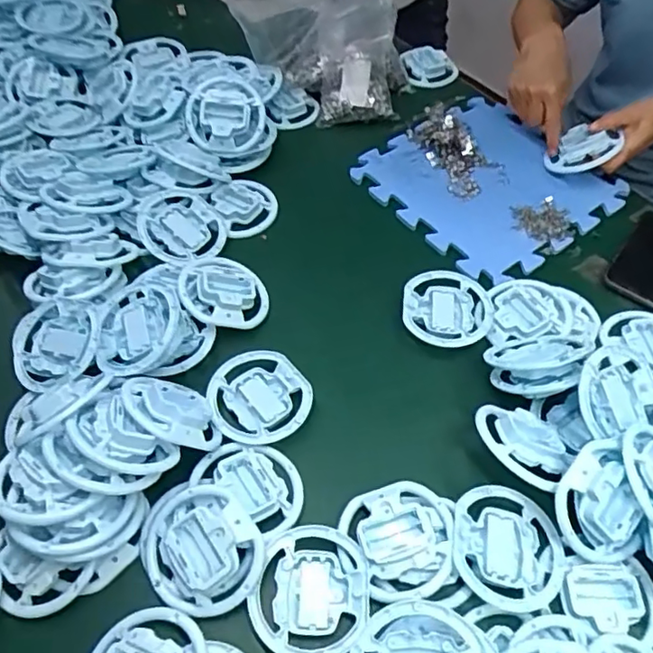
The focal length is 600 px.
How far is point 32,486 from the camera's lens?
0.501 m

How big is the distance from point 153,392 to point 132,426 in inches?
1.72

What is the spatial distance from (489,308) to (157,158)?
0.493m

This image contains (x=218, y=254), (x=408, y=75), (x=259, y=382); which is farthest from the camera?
(x=408, y=75)

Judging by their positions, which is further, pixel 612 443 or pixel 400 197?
pixel 400 197

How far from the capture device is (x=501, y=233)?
0.791m

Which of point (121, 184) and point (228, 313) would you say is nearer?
point (228, 313)

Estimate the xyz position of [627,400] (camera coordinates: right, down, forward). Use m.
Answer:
(0.293, 0.072, 0.580)

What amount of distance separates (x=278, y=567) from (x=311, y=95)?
30.10 inches

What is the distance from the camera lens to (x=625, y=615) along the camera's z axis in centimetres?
50.1

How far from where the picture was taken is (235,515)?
521 millimetres

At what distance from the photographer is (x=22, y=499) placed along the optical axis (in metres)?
0.517

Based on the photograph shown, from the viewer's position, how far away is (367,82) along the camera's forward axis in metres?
0.962

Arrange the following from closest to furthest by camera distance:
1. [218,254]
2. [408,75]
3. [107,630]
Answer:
[107,630], [218,254], [408,75]

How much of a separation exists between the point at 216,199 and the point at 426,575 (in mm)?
553

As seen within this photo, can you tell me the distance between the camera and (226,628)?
0.511 metres

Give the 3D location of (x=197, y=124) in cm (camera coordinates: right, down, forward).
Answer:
(-19.0, -29.7, 87.6)

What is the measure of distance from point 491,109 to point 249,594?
83.1 centimetres

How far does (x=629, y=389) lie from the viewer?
1.926 feet

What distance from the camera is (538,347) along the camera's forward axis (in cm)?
65.4

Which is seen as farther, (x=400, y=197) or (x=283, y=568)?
(x=400, y=197)

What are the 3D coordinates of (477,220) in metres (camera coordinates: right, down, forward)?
(0.205, -0.144, 0.809)

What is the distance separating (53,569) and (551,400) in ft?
1.636
